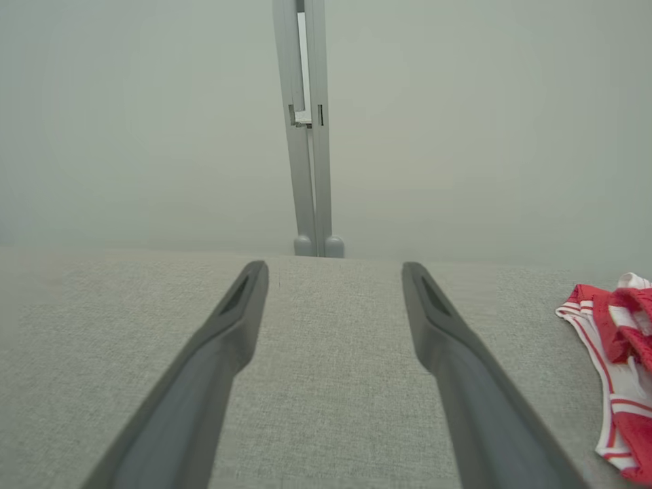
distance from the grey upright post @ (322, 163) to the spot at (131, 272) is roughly 15.0 in
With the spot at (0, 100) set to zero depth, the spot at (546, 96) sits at -6.7 in.
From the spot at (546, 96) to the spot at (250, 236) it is 23.6 in.
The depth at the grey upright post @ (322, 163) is 25.0 in.
